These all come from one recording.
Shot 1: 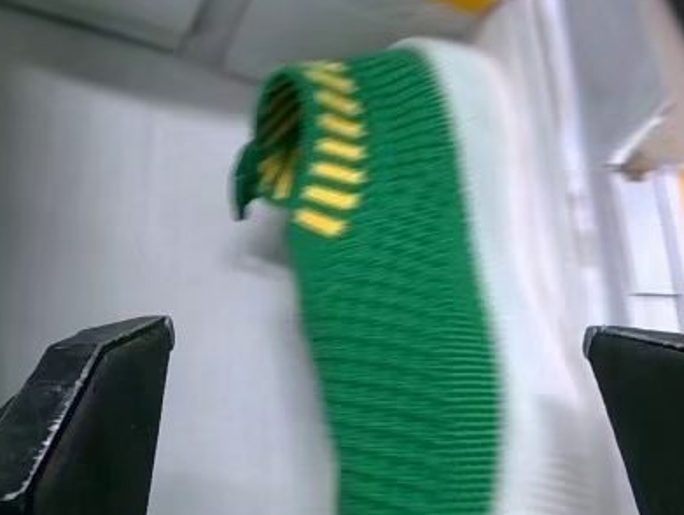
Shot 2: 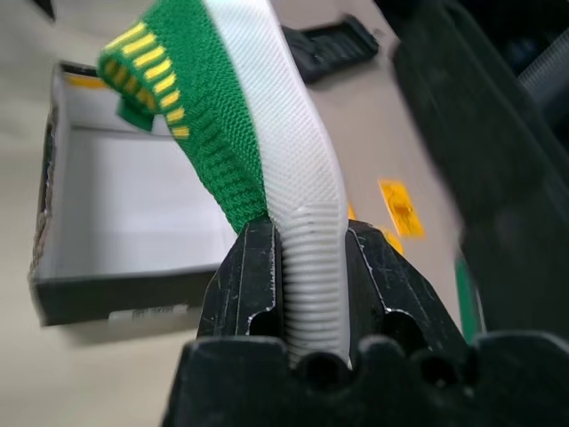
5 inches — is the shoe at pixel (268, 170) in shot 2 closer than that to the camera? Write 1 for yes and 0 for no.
1
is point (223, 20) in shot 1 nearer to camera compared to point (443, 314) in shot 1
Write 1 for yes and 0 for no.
0
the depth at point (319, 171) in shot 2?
3.5 inches
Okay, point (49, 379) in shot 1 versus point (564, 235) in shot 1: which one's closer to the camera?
point (49, 379) in shot 1
